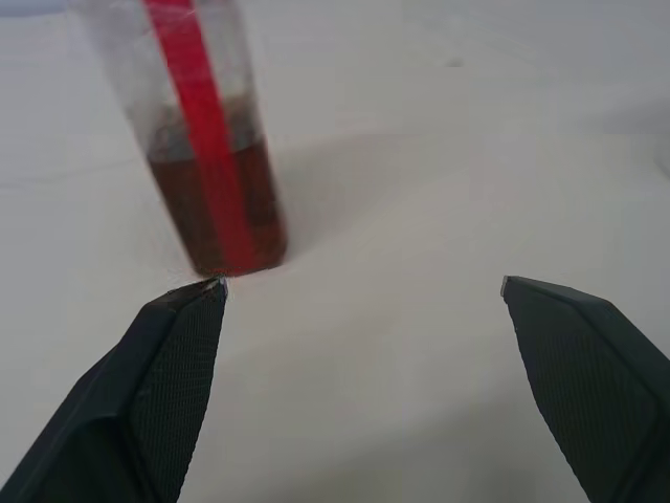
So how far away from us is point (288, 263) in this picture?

around 18.4 centimetres

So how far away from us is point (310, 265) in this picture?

around 18.2 centimetres

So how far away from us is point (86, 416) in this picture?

around 5.7 centimetres

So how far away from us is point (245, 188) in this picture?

around 16.0 centimetres

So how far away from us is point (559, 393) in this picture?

around 7.9 centimetres

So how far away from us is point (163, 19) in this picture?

around 12.0 centimetres

